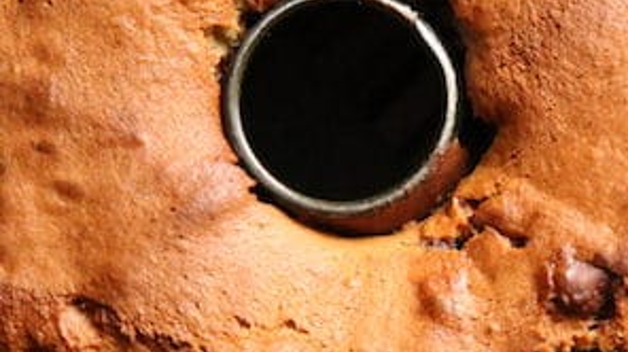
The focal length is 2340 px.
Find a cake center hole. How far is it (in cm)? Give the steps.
Location: (340, 100)
Opposite edges: (242, 162), (438, 39)
Span in the image = √((438 - 242)² + (162 - 39)²) = 231 px
Actual span ≈ 4.6 cm
Distance = focal length × actual span / span in the image = 2340 × 4.6 / 231 = 46.6 cm
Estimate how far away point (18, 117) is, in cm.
42.3
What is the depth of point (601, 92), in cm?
42.8
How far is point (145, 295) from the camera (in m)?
0.42
